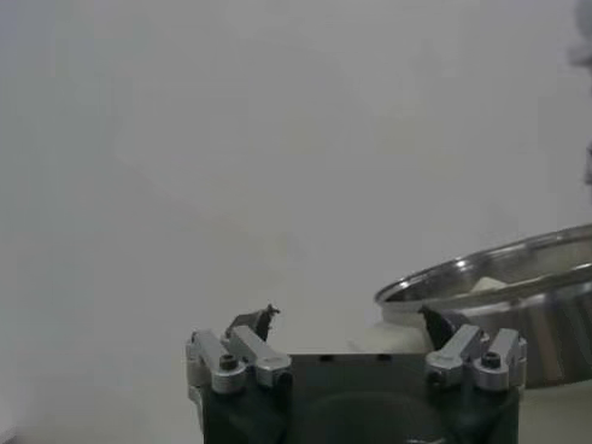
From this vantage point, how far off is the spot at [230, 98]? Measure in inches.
29.3 inches
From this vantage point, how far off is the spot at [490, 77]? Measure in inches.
32.6 inches
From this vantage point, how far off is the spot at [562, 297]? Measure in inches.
9.5 inches
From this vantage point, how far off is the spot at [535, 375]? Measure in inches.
9.5 inches
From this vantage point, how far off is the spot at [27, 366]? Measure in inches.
25.3 inches
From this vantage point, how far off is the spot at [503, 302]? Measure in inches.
10.1 inches
